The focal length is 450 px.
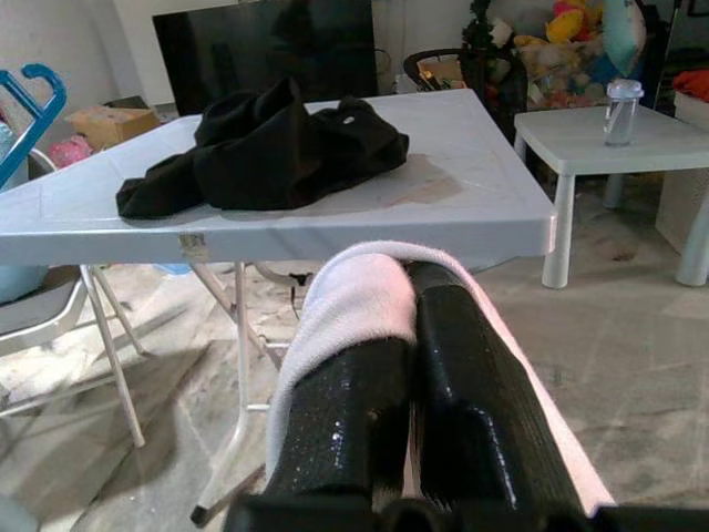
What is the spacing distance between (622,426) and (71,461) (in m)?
1.30

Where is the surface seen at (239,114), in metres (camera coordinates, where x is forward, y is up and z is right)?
(0.519, 0.166, -0.130)

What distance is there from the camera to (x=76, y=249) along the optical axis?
1.638 ft

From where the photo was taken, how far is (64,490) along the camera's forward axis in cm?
104.1

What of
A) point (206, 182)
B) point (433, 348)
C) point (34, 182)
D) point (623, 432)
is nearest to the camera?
point (433, 348)

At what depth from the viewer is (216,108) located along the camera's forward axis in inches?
21.85

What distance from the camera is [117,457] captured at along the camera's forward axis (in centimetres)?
110.1

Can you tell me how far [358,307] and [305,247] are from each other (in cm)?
39.9

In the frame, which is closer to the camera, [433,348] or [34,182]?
[433,348]

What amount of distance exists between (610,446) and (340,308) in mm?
1129

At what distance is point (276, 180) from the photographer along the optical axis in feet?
1.56

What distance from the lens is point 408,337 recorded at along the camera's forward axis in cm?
6.8

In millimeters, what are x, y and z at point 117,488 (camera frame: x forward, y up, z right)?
(1029, -522, -534)

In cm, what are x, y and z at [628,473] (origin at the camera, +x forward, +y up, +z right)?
(91.5, -43.6, 56.1)

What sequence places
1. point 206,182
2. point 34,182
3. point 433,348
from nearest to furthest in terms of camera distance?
point 433,348
point 206,182
point 34,182

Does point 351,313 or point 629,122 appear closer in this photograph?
point 351,313

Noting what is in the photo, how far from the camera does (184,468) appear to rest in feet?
3.46

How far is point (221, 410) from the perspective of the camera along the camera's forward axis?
46.99 inches

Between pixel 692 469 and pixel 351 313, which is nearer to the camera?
pixel 351 313

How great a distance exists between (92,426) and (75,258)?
91.1 centimetres

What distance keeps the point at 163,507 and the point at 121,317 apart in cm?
60.8

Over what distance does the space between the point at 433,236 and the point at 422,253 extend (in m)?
0.36

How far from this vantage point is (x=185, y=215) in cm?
50.3
